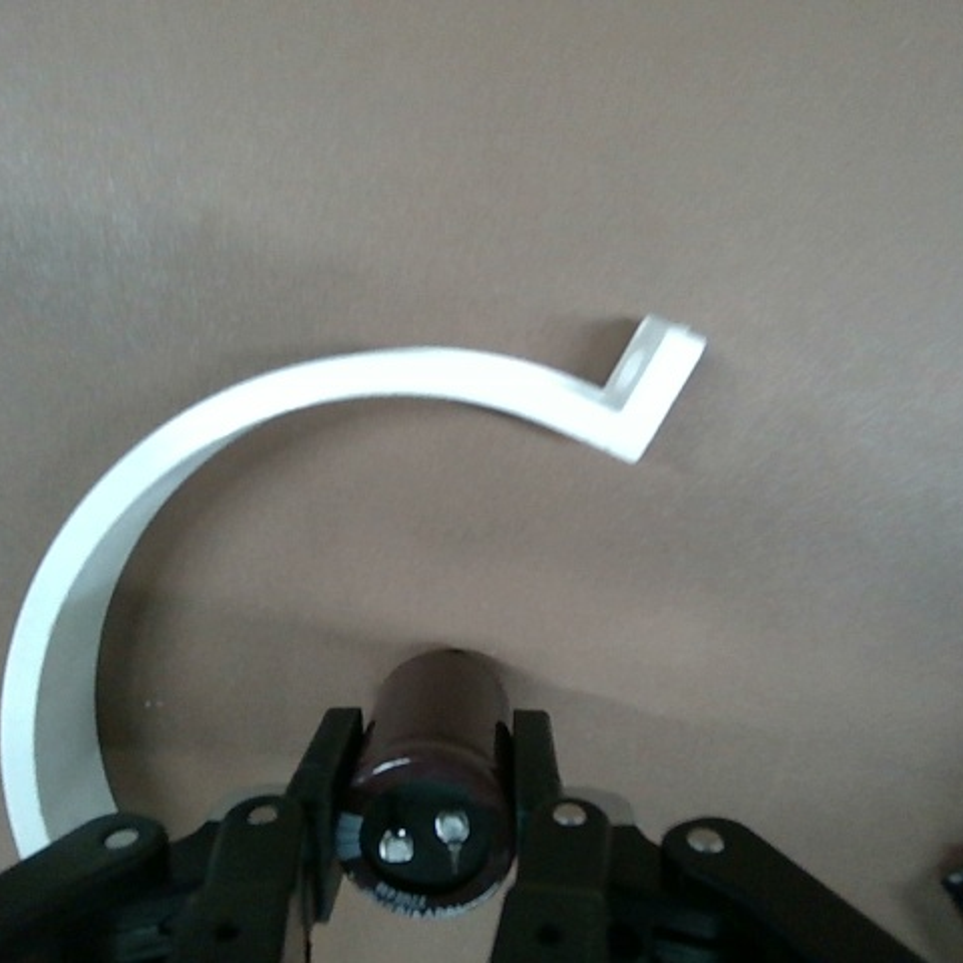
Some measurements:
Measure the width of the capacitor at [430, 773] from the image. Around 2.6cm across.
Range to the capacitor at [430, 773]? Depth: 12.5cm.
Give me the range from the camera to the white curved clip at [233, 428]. About 13.6cm from the camera.
